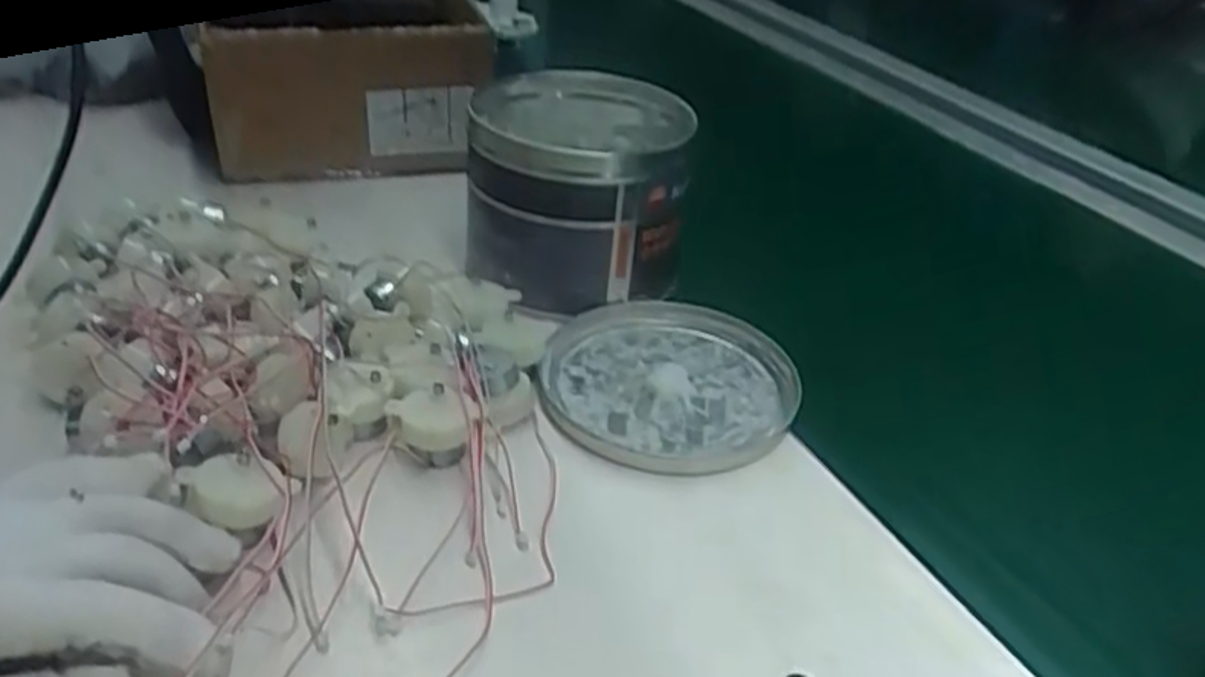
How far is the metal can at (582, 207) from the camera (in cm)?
54.0
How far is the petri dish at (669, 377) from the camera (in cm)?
47.4
